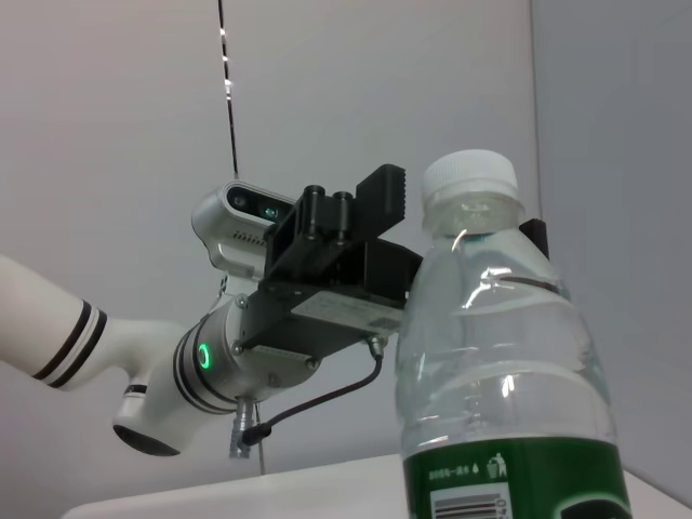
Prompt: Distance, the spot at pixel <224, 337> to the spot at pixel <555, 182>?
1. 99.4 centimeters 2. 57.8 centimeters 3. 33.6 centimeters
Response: 2

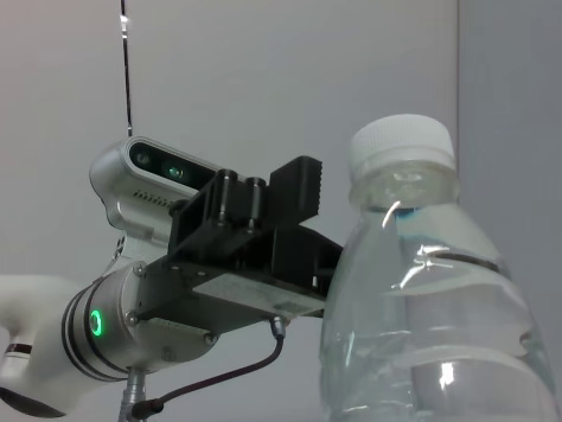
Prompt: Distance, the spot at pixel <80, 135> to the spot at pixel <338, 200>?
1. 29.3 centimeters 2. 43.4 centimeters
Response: 1

